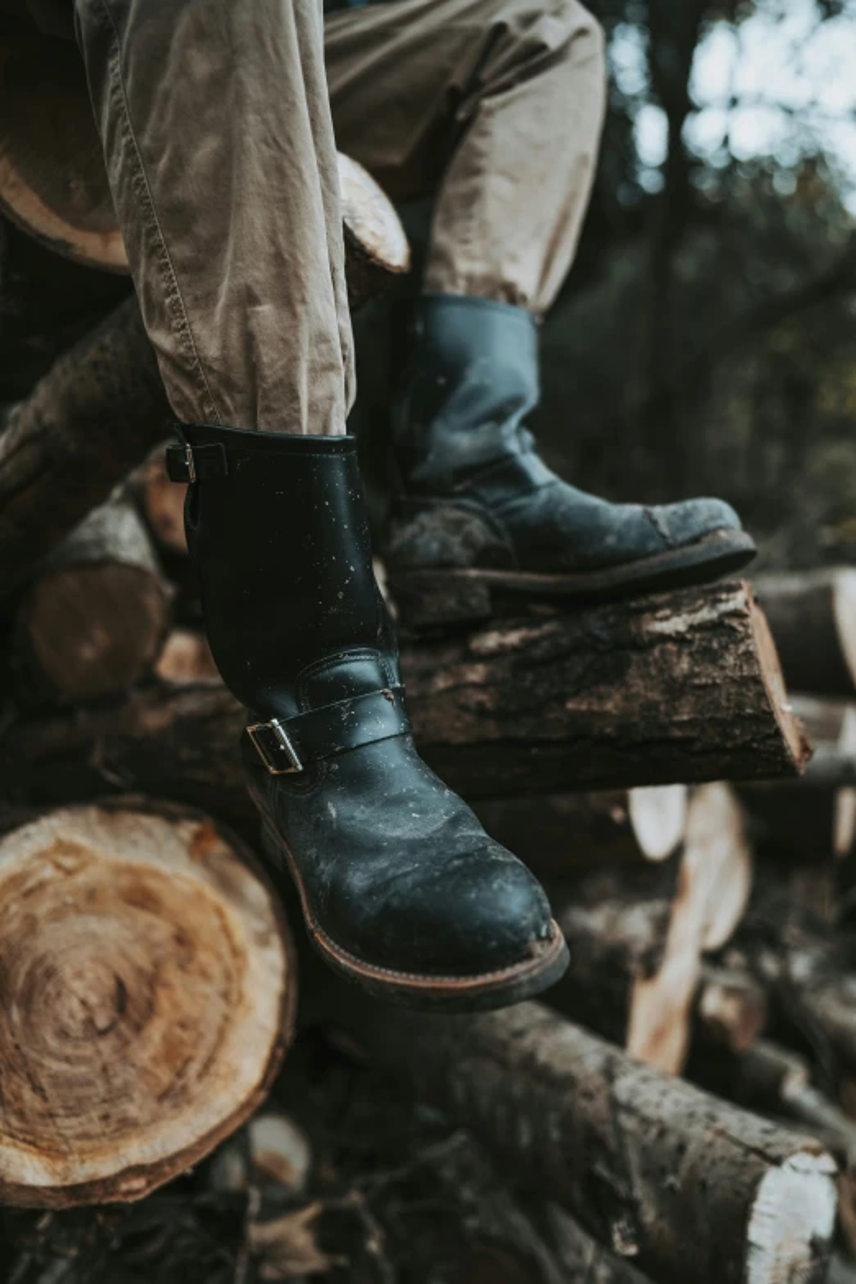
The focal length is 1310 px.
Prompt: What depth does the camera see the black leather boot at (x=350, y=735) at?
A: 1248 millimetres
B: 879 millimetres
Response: B

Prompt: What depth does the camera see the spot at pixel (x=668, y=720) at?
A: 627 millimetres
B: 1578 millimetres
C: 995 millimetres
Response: C

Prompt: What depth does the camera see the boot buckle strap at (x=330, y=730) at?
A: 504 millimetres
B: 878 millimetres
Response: B

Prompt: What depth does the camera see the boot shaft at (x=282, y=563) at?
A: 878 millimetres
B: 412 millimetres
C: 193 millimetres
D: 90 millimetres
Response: A

